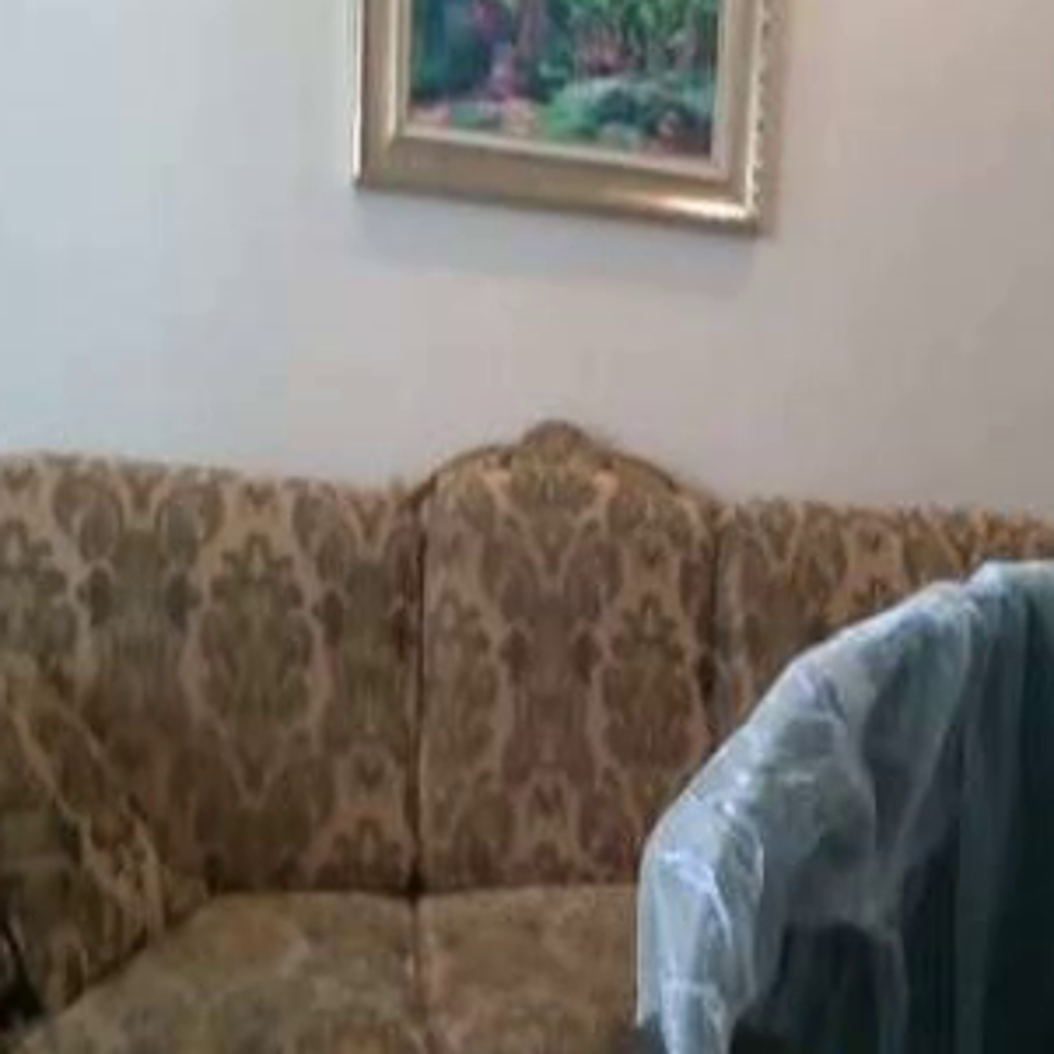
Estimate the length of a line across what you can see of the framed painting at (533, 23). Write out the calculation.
True span ≈ 80.4 cm
Edges: (360, 19), (770, 30)
Span in the image = √((770 − 360)² + (30 − 19)²) = 410 px
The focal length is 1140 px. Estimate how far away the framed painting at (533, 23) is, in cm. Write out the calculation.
Depth = focal length × true span / span in the image = 1140 × 80.4 / 410 = 223.6 cm
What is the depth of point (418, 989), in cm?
155.8
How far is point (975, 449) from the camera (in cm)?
251.2
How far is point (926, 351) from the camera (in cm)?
247.2
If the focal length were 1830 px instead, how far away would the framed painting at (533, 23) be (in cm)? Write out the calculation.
Depth = focal length × true span / span in the image = 1830 × 80.4 / 410 = 358.9 cm
